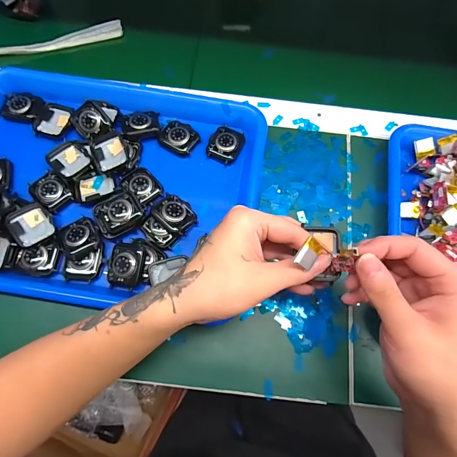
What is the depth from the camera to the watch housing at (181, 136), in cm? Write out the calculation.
Edge pixels: (162, 127), (192, 150)
Real span across the line of sight: about 4.4 cm
Span in the image = sqrt((192 - 162)^2 + (150 - 127)^2) = 38 px
Focal length: about 310 px
Distance = focal length * real span / span in the image = 310 * 4.4 / 38 = 35.9 cm
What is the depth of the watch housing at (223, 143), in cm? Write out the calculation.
Edge pixels: (232, 129), (218, 161)
Real span across the line of sight: about 4.1 cm
Span in the image = sqrt((232 - 218)^2 + (161 - 129)^2) = 35 px
Distance = focal length * real span / span in the image = 310 * 4.1 / 35 = 36.3 cm
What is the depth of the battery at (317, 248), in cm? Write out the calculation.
Edge pixels: (298, 251), (354, 267)
Real span across the line of sight: about 4.3 cm
Span in the image = sqrt((354 - 298)^2 + (267 - 251)^2) = 58 px
Distance = focal length * real span / span in the image = 310 * 4.3 / 58 = 23.0 cm
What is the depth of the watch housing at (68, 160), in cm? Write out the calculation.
Edge pixels: (46, 160), (92, 160)
Real span across the line of sight: about 5.1 cm
Span in the image = 92 - 46 = 46 px
Distance = focal length * real span / span in the image = 310 * 5.1 / 46 = 34.4 cm
